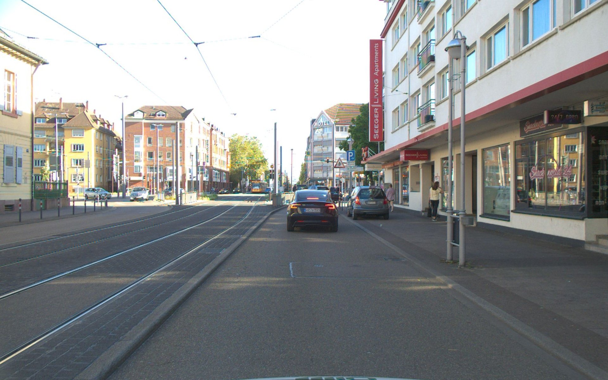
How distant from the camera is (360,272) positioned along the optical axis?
9431mm

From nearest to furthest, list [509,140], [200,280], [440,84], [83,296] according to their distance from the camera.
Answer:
1. [83,296]
2. [200,280]
3. [509,140]
4. [440,84]

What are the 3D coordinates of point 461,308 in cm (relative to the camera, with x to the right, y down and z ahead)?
(201, 152, 673)

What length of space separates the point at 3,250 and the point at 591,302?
12.4 meters

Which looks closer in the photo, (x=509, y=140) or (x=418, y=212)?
(x=509, y=140)

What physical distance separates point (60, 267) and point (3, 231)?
39.2 ft

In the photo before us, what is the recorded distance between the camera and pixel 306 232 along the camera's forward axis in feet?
58.2

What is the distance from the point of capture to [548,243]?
1341 cm

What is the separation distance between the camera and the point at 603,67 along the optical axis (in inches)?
344

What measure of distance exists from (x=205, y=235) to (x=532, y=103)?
32.3 ft

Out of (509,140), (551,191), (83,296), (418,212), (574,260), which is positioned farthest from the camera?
(418,212)

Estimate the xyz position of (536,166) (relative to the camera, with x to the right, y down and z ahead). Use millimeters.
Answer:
(6592, -555, 14783)

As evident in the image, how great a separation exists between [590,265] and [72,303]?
8.99 meters

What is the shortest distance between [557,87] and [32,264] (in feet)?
35.6

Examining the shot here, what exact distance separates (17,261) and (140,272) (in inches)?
131

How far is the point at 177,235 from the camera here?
16.0m

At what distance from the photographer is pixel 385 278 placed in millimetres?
8707

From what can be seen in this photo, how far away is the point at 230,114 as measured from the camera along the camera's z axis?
101 feet

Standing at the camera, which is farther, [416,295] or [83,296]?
[416,295]

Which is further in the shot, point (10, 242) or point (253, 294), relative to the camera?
point (10, 242)

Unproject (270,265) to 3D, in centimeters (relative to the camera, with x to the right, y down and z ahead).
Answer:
(-76, 149, 1020)

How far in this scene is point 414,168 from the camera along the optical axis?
30961 millimetres

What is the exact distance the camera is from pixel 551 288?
7849mm
